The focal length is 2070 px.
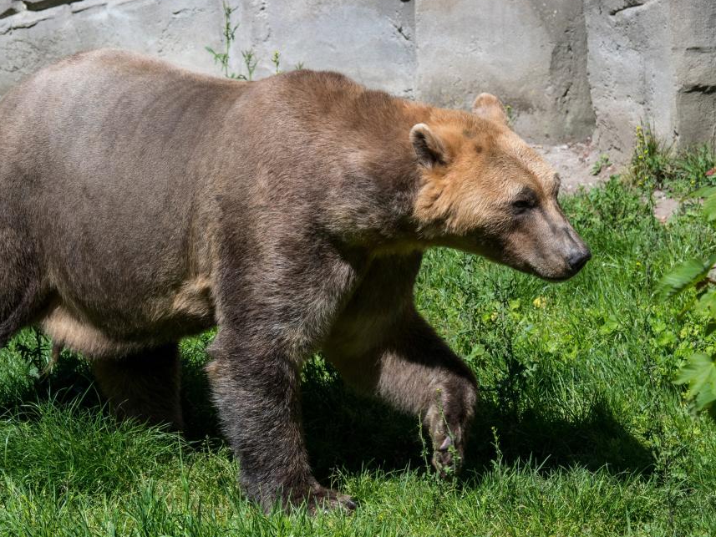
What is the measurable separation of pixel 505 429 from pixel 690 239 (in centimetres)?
334

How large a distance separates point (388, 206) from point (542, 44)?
8630 mm

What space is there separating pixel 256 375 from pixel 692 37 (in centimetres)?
698

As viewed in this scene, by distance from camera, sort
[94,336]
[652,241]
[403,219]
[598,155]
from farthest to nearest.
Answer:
[598,155], [652,241], [94,336], [403,219]

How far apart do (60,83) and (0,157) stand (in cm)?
54

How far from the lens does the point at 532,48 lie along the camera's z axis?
56.7 ft

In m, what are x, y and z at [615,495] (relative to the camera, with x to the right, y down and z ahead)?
(1.13, 1.00, 9.12)

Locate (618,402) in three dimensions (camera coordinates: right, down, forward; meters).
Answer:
(1.34, 0.69, 10.65)

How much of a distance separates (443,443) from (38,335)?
3042 millimetres

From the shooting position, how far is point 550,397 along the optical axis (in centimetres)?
1096

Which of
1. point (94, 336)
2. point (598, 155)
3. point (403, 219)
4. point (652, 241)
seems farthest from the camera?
point (598, 155)

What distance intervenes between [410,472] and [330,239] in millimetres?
1546

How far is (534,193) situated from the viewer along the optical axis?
8802mm

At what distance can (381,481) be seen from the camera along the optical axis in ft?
32.5

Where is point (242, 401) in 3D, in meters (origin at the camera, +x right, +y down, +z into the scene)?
(-0.50, 0.58, 8.98)

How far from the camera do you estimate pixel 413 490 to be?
9.46 meters

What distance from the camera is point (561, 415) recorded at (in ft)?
35.2

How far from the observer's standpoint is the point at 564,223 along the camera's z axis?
8.87 meters

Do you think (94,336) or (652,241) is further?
(652,241)

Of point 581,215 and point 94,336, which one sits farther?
point 581,215

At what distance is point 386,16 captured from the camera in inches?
736

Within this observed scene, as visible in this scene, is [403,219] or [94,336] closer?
[403,219]

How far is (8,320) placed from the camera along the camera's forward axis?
10230 mm
